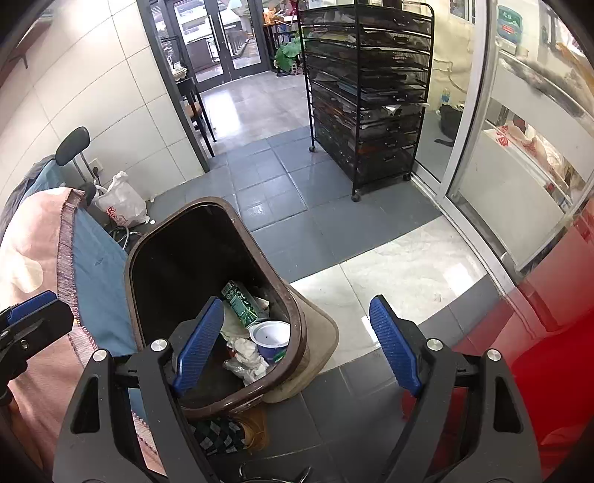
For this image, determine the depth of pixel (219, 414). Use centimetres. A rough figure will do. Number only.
17
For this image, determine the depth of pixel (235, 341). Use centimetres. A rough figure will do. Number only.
44
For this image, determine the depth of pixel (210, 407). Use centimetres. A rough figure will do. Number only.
17
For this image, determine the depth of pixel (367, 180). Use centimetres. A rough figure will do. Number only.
97
